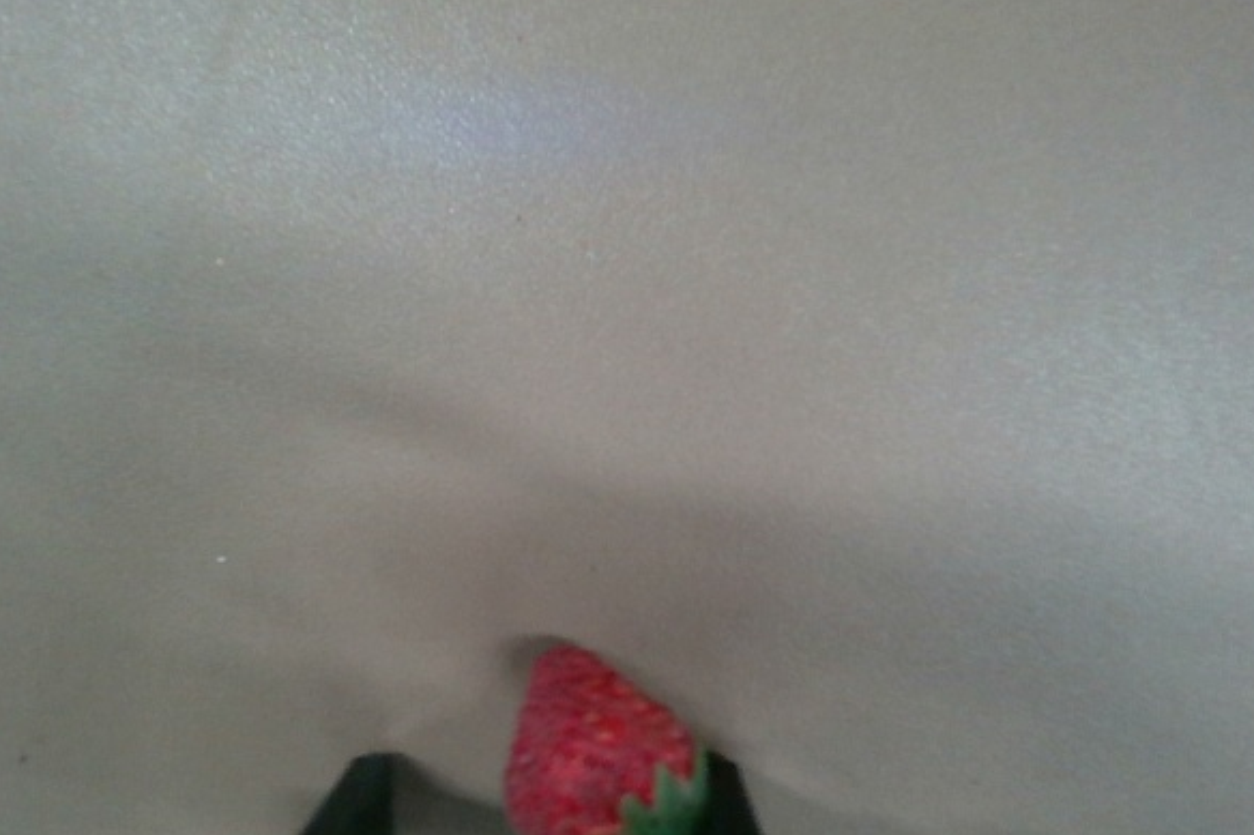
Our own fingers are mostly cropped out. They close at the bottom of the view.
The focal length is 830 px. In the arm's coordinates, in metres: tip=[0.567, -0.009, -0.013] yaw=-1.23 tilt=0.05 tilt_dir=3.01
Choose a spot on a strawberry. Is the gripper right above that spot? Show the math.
Strawberry: at (606, 780)
Where the gripper would land: (549, 801)
Error right in the image ≈ 0.012 m
Error up in the image ≈ 0.024 m
Image right, in the arm's axes = (cos(yaw), sin(yaw)) = (cos(-1.23), sin(-1.23)) = (0.334, -0.942)
Image up, in the arm's axes = (-sin(yaw), cos(yaw)) = (0.942, 0.334)
Move = error right * image right + error up * image up = 0.012 * (0.334, -0.942) + 0.024 * (0.942, 0.334) = (0.027, -0.003) m
New position = tip + move = (0.567, -0.009) + (0.027, -0.003) = (0.594, -0.012) m
Length of the move = sqrt(0.027^2 + (-0.003)^2) = 0.027 m
Lined up (within 0.02 m)? 0.027 >= 0.02, so no
